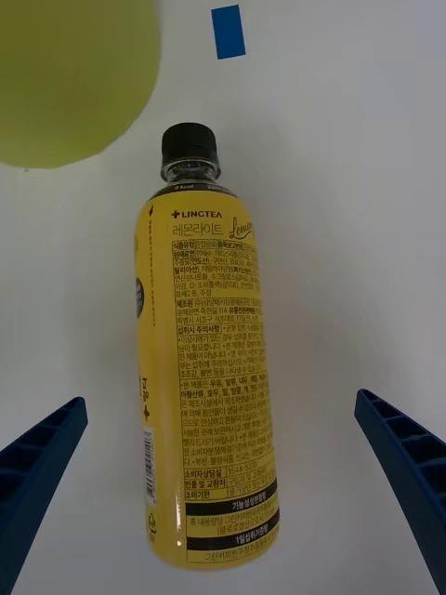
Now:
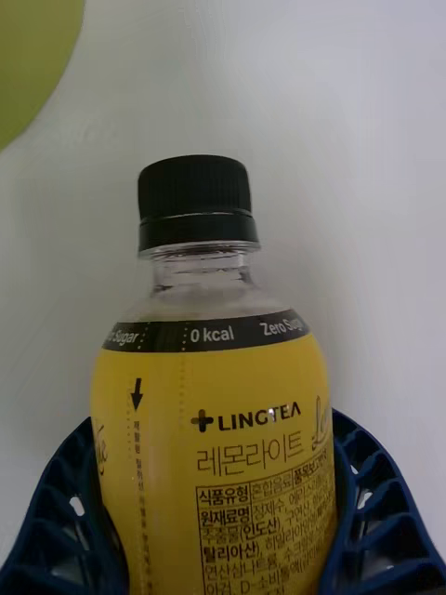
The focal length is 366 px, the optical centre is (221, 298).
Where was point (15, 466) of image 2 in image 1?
[103, 312]
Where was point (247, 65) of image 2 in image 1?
[242, 100]
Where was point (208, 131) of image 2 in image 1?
[220, 134]
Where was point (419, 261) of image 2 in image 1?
[344, 201]
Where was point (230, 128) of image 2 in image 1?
[232, 132]
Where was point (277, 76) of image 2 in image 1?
[258, 105]
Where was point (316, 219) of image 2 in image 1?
[280, 178]
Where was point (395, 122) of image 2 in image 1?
[327, 125]
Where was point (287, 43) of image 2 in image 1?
[264, 88]
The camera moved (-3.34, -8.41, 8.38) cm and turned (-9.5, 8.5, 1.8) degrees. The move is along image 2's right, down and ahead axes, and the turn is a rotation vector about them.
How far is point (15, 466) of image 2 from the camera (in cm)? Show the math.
Match in image 1: (103, 312)
Lens distortion: small
With the camera's turn undone = (103, 312) rotated by (9.5, -8.5, -1.8) degrees = (38, 255)
Shift in y = 255 - 466 = -211 px
Pixels from centre = 255 - 298 = -43 px
Depth = (focal length * move down - pixels from centre * move ahead) / shift = (366 * (-8.41) - (-43) * 8.38) / (-211) = (-3078.06 - (-360.34)) / (-211) = -2717.72 / (-211) = 12.9 cm
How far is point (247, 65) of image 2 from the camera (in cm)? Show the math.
Match in image 1: (242, 100)
Lens distortion: small
With the camera's turn undone = (242, 100) rotated by (9.5, -8.5, -1.8) degrees = (179, 12)
Shift in x = 179 - 247 = -68 px
Pixels from centre = 179 - 221 = -42 px
Depth = (focal length * move right - pixels from centre * move ahead) / shift = (366 * (-3.34) - (-42) * 8.38) / (-68) = (-1222.44 - (-351.96)) / (-68) = -870.48 / (-68) = 12.8 cm
